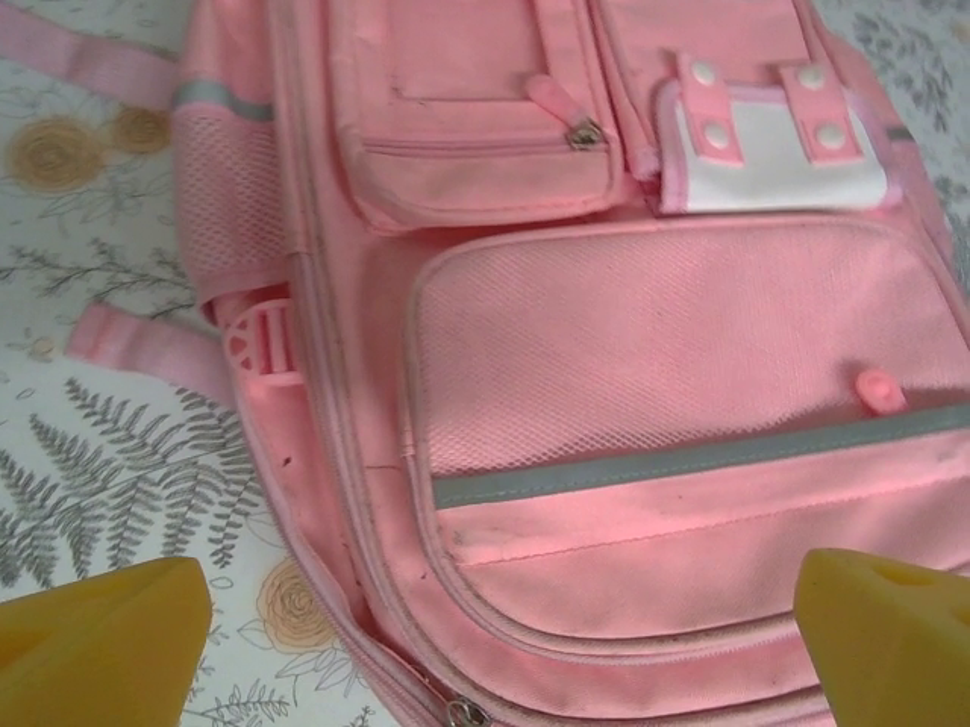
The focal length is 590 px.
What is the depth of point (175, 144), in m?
0.229
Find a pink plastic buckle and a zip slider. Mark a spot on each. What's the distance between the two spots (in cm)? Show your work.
Pink plastic buckle: pixel (258, 340), depth: about 22.1 cm
Zip slider: pixel (584, 135), depth: about 24.6 cm
Difference across the image: about 15.3 cm
Depth difference = 24.6 - 22.1 = 2.5 cm
Straight-line distance = sqrt(difference across the image^2 + depth difference^2) = sqrt(15.3^2 + 2.5^2) = 15.5 cm
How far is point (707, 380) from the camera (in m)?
0.218
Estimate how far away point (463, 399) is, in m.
0.197
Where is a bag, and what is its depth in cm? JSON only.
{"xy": [584, 299], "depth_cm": 22.0}
